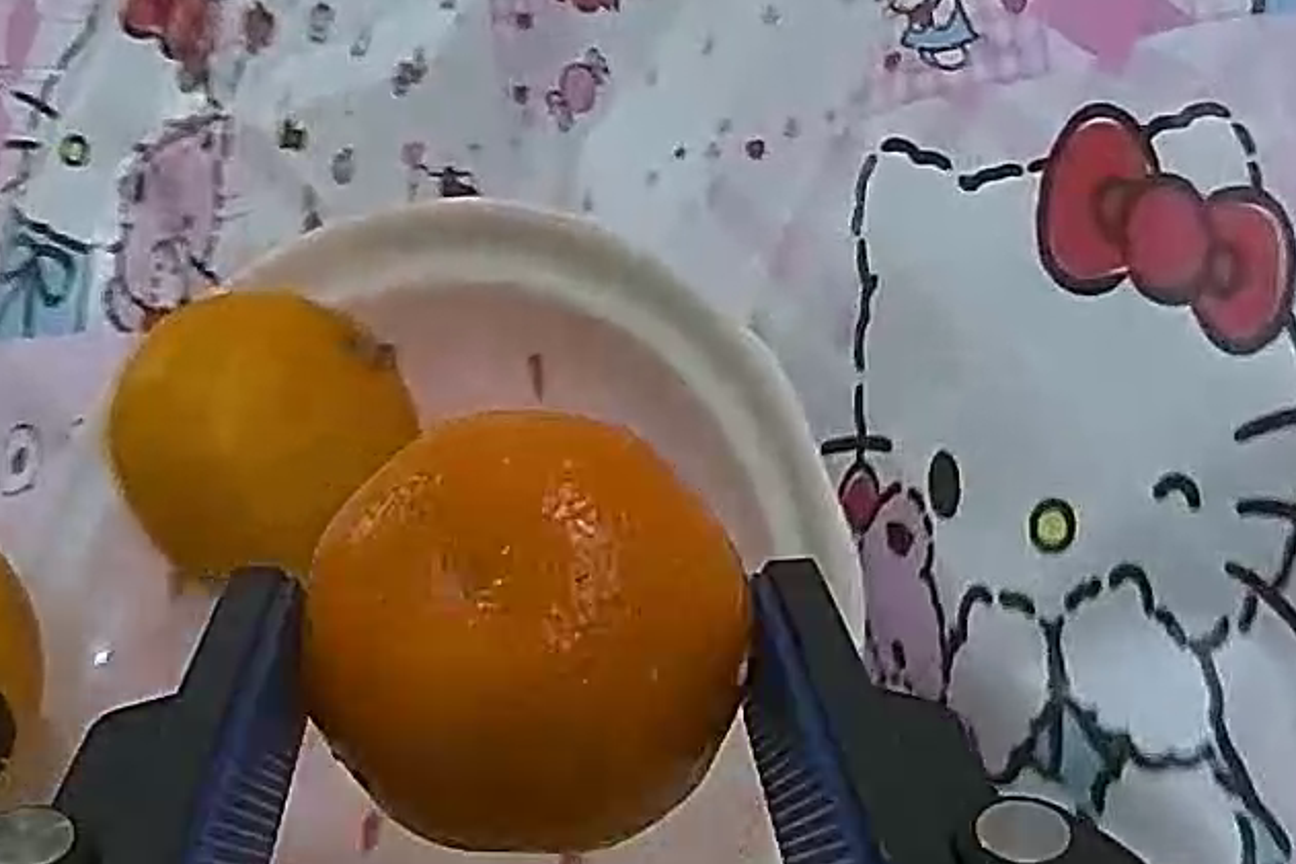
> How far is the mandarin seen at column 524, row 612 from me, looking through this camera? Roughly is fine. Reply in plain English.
Around 10 centimetres.
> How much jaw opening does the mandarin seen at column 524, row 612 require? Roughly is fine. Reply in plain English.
Close to 4 centimetres.
